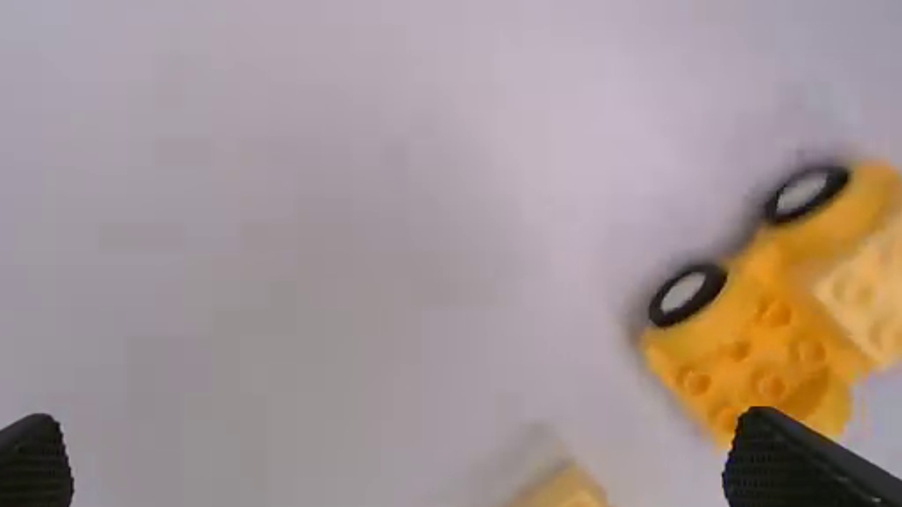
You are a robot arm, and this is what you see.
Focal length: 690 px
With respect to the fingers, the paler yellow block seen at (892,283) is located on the right.
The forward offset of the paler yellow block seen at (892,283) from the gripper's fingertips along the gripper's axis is 9.1 centimetres.
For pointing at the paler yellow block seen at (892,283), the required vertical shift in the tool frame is down.
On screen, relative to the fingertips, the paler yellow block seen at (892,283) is higher.
